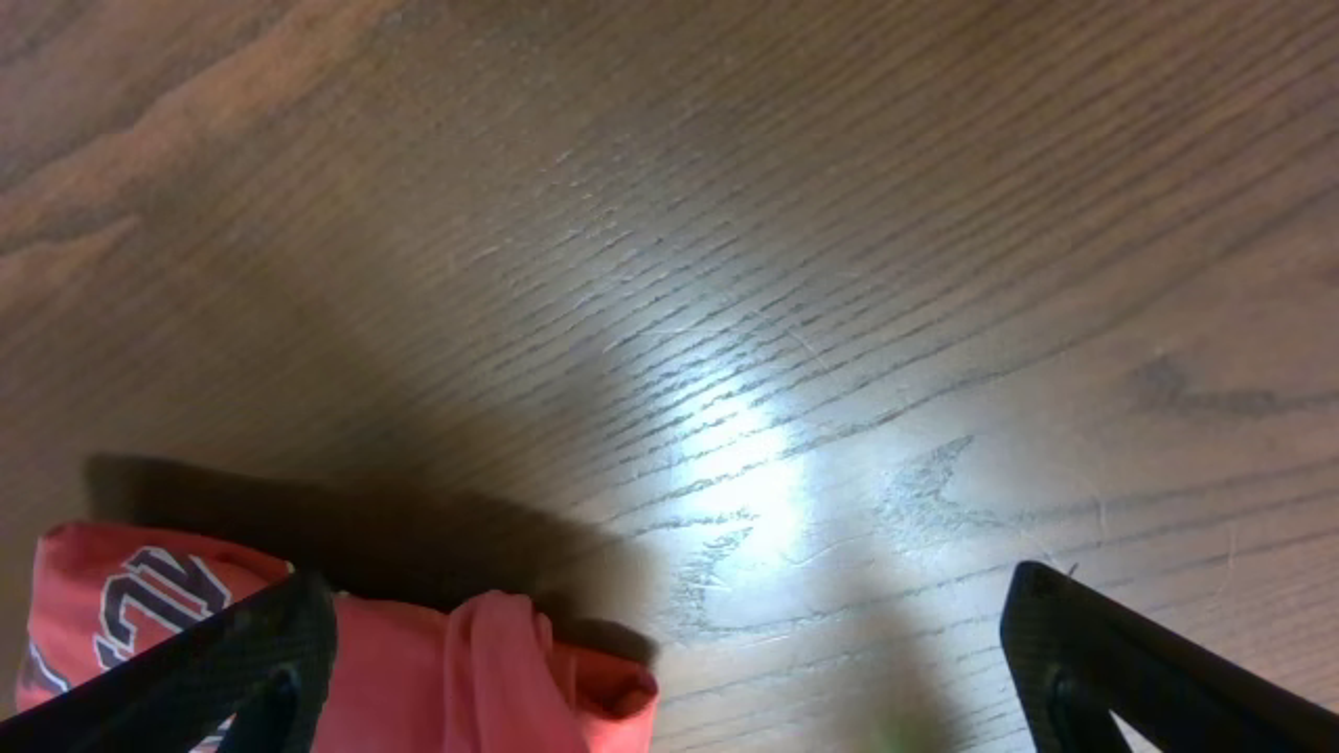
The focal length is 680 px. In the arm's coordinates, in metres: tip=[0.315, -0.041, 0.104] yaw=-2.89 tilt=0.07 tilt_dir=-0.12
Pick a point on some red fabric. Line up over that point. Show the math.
Red fabric: pixel (457, 680)
Going straight down, the gripper lands at: (690, 336)
Gap right in the picture ~ -0.072 m
Gap up in the picture ~ -0.108 m
Picture right, in the arm's axes = (cos(yaw), sin(yaw)) = (cos(-2.89), sin(-2.89)) = (-0.969, -0.249)
Picture up, in the arm's axes = (-sin(yaw), cos(yaw)) = (0.249, -0.969)
Move = gap right * picture right + gap up * picture up = -0.072 * (-0.969, -0.249) + (-0.108) * (0.249, -0.969) = (0.043, 0.123) m
Goal = tip + move = (0.315, -0.041) + (0.043, 0.123) = (0.358, 0.082) m
Length of the move = sqrt(0.043**2 + 0.123**2) = 0.130 m
Lined up before moving (within 0.02 m)? 0.130 >= 0.02, so no
